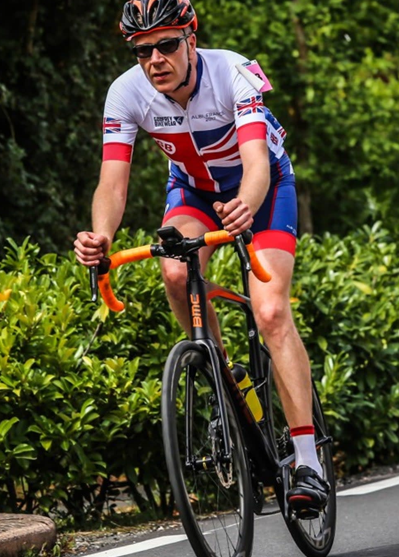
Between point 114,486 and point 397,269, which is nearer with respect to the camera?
point 114,486

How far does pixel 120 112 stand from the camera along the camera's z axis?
1031 cm

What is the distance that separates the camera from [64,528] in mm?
13276

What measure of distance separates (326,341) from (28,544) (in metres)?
5.38

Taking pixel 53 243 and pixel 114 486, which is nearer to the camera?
pixel 114 486

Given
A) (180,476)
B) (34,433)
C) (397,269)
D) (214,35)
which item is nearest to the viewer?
(180,476)

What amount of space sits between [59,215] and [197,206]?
13.5 metres

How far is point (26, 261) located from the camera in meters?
14.7

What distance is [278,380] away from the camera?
34.8 ft

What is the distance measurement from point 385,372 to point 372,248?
1.52 meters

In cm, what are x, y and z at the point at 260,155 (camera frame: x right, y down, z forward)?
(22, -45, 982)

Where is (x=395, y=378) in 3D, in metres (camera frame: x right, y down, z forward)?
(1.27, 0.65, 17.34)

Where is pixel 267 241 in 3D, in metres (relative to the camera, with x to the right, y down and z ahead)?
(0.27, -0.15, 10.58)

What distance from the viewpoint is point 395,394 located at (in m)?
16.9

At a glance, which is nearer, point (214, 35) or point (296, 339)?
point (296, 339)

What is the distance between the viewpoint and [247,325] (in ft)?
37.6

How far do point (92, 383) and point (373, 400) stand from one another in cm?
427

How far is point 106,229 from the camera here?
10003 mm

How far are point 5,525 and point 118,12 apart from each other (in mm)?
16214

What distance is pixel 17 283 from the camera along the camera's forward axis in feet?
45.3

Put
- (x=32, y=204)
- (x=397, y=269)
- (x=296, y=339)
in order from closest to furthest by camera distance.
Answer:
(x=296, y=339)
(x=397, y=269)
(x=32, y=204)

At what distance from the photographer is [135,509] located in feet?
47.3

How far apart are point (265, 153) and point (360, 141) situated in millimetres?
27754
